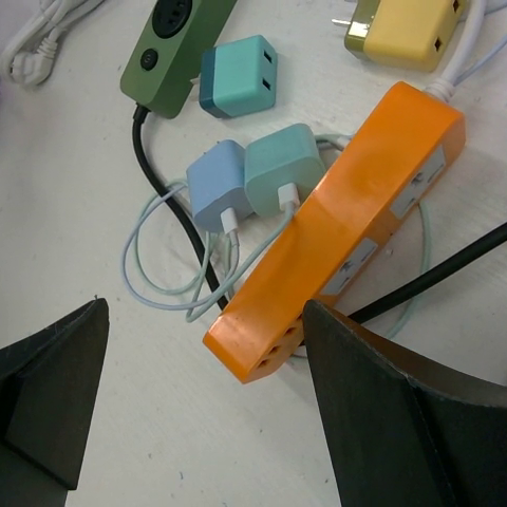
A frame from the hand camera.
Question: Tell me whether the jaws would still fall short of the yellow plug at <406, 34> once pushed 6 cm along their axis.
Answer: Yep.

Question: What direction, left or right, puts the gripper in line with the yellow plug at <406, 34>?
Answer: Right.

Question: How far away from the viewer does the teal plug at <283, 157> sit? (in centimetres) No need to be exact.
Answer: 21 cm.

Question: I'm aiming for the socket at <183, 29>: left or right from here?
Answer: Left.

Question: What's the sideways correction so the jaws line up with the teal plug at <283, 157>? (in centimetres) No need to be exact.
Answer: Right by 4 cm.

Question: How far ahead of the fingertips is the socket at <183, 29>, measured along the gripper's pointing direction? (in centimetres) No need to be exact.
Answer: 22 cm.

